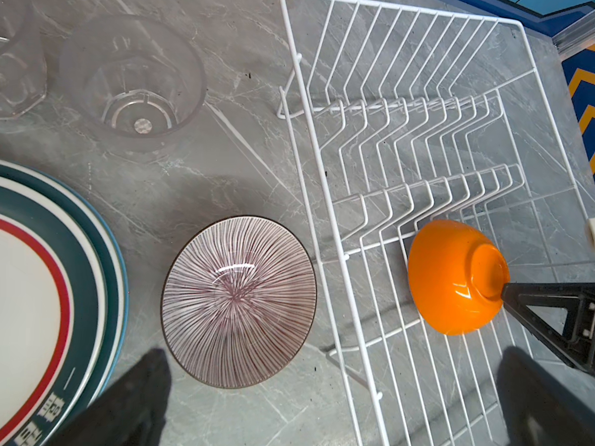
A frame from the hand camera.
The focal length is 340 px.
the grey-striped bowl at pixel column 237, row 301 forward separation from the gripper tips along the gripper's pointing direction (cm): 15.7
left or right from the fingertips to the grey-striped bowl: left
